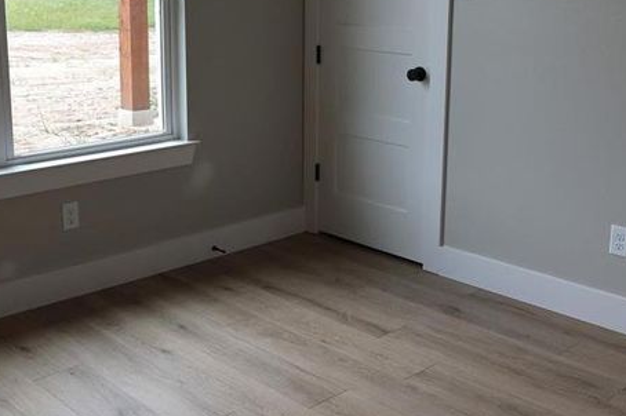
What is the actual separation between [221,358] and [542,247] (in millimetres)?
1398

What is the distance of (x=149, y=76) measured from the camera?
3.66 meters

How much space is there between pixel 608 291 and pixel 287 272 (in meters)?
1.38

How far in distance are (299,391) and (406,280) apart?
1.12 metres

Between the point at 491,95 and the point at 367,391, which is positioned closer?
the point at 367,391

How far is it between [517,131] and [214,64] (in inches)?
55.1

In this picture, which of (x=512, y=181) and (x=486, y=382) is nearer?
(x=486, y=382)

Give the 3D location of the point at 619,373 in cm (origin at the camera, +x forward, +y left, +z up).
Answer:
(297, -105, -56)

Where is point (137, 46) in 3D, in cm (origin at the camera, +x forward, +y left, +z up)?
(357, 77, 71)

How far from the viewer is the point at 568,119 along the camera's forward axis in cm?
327

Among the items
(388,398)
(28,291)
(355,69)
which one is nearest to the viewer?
(388,398)

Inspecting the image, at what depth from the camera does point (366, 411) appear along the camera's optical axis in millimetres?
2703

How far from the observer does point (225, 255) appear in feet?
13.3

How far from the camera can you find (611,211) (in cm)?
323

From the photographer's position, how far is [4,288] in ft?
10.8

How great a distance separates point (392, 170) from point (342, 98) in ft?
1.50

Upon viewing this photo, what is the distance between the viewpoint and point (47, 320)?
3286 millimetres

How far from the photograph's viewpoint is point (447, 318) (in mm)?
3389

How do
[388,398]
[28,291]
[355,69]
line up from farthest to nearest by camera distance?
1. [355,69]
2. [28,291]
3. [388,398]

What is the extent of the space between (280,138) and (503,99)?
1230 millimetres

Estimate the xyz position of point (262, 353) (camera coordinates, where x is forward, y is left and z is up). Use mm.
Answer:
(3083, 186, -526)

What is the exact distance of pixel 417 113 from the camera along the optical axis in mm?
3781

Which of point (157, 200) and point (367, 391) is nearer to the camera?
point (367, 391)
